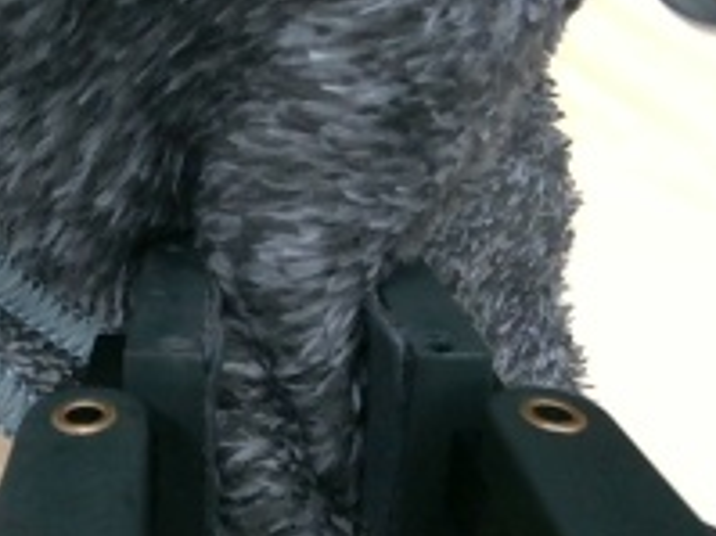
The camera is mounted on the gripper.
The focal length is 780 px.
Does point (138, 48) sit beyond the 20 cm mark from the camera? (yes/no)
no
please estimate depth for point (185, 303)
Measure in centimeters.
8.0 cm.
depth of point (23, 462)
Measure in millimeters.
About 59 mm.
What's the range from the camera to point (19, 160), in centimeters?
Depth: 7.6 cm.
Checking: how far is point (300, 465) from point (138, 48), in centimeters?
Estimated: 4.9 cm.
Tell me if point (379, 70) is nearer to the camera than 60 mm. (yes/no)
no
